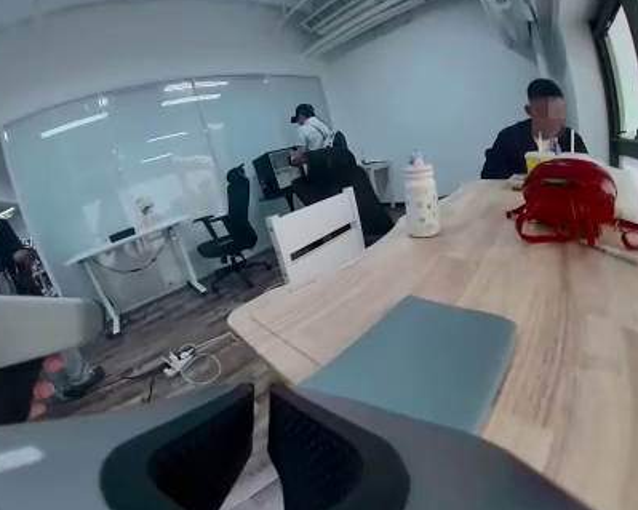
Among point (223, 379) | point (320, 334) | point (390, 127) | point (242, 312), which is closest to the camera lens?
point (320, 334)

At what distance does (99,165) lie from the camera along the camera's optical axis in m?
1.720

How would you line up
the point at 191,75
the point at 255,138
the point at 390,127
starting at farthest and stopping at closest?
1. the point at 390,127
2. the point at 255,138
3. the point at 191,75

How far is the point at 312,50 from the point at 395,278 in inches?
163.22

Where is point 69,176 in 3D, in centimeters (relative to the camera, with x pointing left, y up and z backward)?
(237.5, 82.9, -151.7)

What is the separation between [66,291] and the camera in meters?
1.591

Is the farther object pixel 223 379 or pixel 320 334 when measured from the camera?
pixel 223 379

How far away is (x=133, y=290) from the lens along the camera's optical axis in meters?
2.030

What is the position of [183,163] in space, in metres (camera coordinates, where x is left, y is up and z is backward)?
(1.487, 1.061, -2.338)

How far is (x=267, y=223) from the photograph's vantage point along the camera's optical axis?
1.963ft

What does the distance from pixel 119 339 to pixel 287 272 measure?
1.975 metres

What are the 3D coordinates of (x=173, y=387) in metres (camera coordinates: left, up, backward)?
(0.796, -0.765, -1.084)

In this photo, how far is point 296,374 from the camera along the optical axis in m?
0.251

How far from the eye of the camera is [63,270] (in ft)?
5.119

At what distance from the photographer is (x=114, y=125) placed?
1748mm

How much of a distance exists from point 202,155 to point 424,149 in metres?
2.864

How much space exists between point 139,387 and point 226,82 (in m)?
3.354

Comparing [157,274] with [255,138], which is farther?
[255,138]

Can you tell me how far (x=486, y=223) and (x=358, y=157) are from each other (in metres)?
3.585

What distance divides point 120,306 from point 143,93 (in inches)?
93.05

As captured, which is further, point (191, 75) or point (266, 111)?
point (266, 111)

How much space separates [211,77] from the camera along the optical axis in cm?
238.1

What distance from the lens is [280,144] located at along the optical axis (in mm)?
3219
